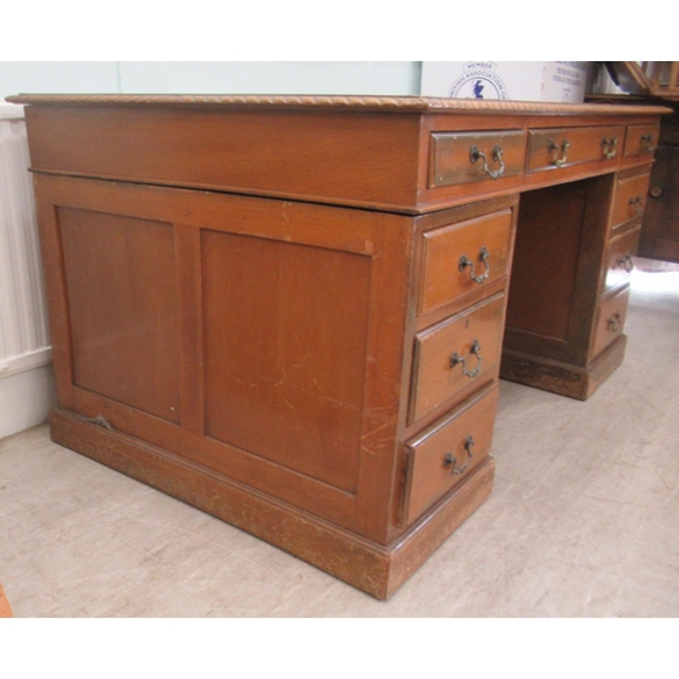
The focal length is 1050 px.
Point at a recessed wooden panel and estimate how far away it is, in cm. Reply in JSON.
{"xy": [287, 351], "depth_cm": 185.0}
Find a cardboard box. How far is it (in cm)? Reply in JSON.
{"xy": [507, 80], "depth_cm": 295.9}
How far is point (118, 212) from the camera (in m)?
2.000
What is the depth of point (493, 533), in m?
2.036
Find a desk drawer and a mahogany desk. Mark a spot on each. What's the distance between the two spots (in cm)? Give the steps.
Desk drawer: pixel (447, 452), depth ≈ 192.2 cm
Mahogany desk: pixel (330, 296), depth ≈ 177.2 cm
Gap across the image ≈ 35.0 cm
Depth gap = 192.2 − 177.2 = 15.0 cm
Distance = √(gap across the image² + depth gap²) = √(35.0² + 15.0²) = 38.1 cm
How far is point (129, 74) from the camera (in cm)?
248.0
